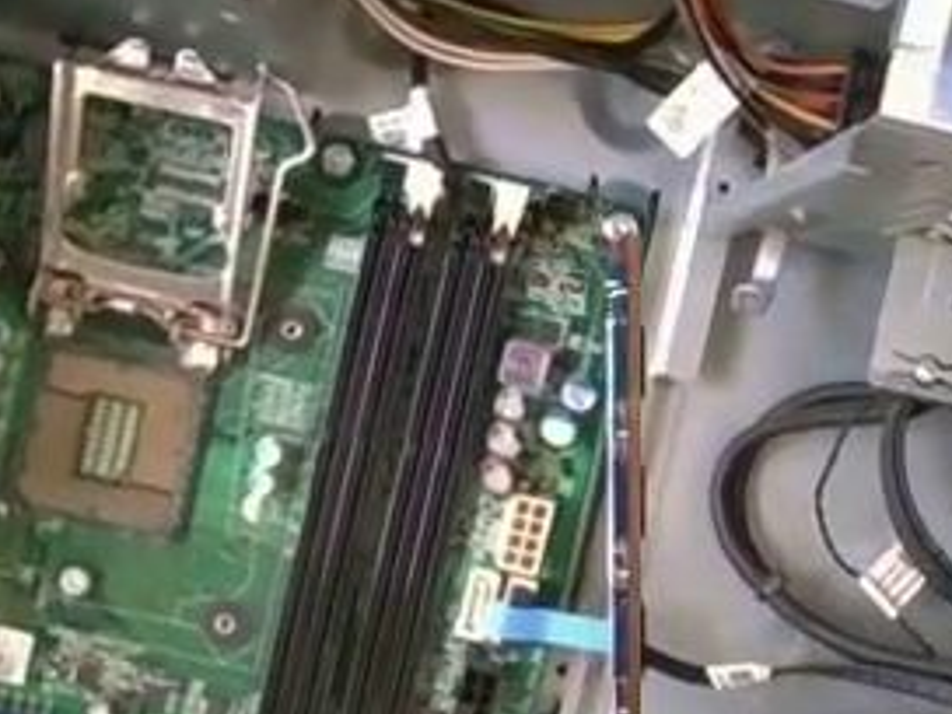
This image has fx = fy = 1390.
Which side, right or left, should the arm veer to deliberately nudge the socket?
Left
In a 1x2 grid whose cells are indexed by decreasing x, which cell contains the socket, column 1 or column 0?
Column 1
